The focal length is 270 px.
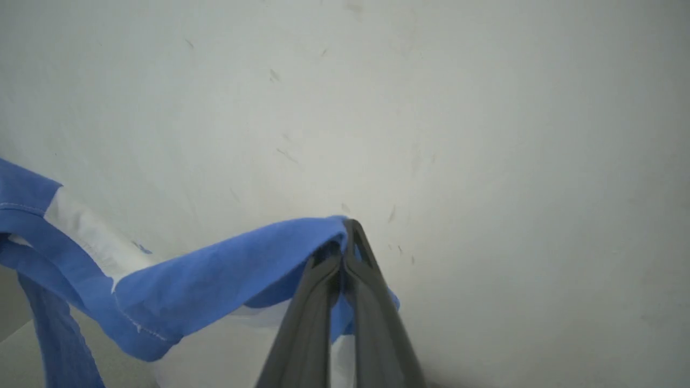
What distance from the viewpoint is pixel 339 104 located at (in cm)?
28.7

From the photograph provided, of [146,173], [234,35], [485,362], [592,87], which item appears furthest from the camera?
[146,173]

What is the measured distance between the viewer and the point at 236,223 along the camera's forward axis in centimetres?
45.8

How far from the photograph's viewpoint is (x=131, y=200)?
1.854 feet

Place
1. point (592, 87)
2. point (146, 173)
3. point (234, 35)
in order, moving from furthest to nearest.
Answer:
point (146, 173) > point (234, 35) > point (592, 87)

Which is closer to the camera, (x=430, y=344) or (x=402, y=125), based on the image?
(x=402, y=125)

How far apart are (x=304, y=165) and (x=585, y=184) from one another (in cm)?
28.7

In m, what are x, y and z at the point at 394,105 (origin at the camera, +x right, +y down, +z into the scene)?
(0.055, -0.093, 0.283)

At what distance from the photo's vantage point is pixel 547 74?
237mm

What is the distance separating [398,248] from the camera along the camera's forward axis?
0.346m

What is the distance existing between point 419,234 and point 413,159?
0.326 ft

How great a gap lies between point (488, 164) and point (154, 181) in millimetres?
547

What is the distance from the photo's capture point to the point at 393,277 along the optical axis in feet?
1.244

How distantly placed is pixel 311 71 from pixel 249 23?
0.094 m

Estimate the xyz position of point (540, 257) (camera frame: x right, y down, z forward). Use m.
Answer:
(0.211, 0.069, 0.279)

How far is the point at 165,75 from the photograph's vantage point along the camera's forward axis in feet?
1.148

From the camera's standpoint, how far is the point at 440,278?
1.135ft

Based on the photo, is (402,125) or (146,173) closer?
(402,125)

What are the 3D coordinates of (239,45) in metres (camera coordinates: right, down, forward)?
(-0.122, -0.172, 0.304)

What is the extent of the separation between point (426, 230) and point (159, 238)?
1.991 ft

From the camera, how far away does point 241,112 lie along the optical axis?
332mm

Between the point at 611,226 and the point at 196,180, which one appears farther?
the point at 196,180

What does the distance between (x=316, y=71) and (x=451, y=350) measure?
1.467 ft
